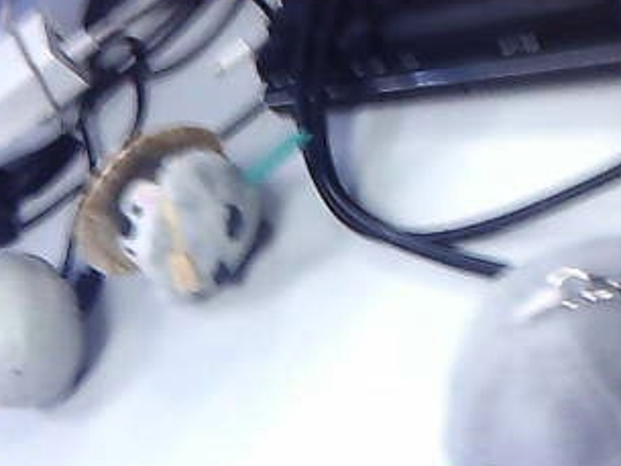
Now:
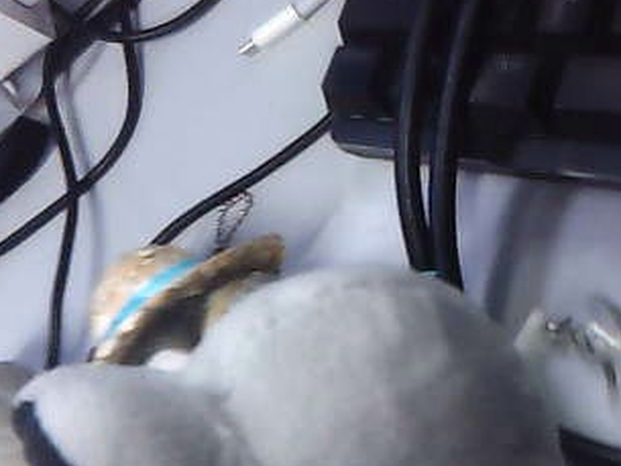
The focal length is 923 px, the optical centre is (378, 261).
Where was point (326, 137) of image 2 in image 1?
[265, 110]
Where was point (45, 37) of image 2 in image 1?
[85, 83]
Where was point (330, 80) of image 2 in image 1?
[262, 58]
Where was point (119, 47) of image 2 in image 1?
[133, 90]
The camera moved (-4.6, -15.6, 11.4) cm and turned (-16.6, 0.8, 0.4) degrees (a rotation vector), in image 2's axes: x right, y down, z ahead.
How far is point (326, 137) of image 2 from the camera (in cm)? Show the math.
In image 1: (265, 110)
Lens distortion: small
Corrected for the turn = (265, 110) rotated by (16.6, -0.8, -0.4) degrees = (238, -187)
Shift in y = -187 - 137 = -324 px
Pixels from centre = -187 - 261 = -448 px
Depth = (focal length * move down - pixels from centre * move ahead) / shift = (923 * (-15.6) - (-448) * 11.4) / (-324) = (-14398.8 - (-5107.2)) / (-324) = -9291.6 / (-324) = 28.7 cm
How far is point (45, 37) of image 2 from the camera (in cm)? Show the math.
In image 1: (85, 83)
Lens distortion: small
Corrected for the turn = (85, 83) rotated by (16.6, -0.8, -0.4) degrees = (36, -219)
Shift in y = -219 - 37 = -256 px
Pixels from centre = -219 - 261 = -480 px
Depth = (focal length * move down - pixels from centre * move ahead) / shift = (923 * (-15.6) - (-480) * 11.4) / (-256) = (-14398.8 - (-5472)) / (-256) = -8926.8 / (-256) = 34.9 cm
